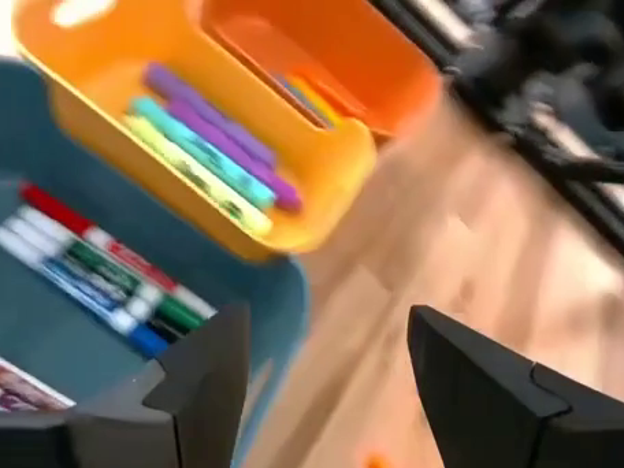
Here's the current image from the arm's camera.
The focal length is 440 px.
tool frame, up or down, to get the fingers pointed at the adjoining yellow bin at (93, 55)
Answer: Up
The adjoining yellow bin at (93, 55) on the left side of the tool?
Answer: Yep
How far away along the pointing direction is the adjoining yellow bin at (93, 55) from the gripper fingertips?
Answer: 9.5 in
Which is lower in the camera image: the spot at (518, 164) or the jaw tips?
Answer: The jaw tips
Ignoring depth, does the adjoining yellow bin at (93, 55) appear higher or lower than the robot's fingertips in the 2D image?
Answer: Higher
